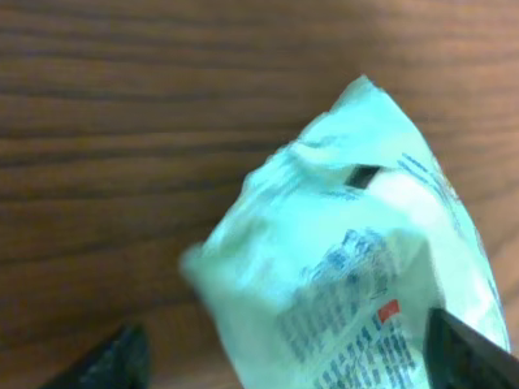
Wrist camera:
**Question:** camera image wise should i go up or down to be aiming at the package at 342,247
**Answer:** up

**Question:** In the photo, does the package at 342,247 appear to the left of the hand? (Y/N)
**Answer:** N

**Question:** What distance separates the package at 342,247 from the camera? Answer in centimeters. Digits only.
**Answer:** 8.9

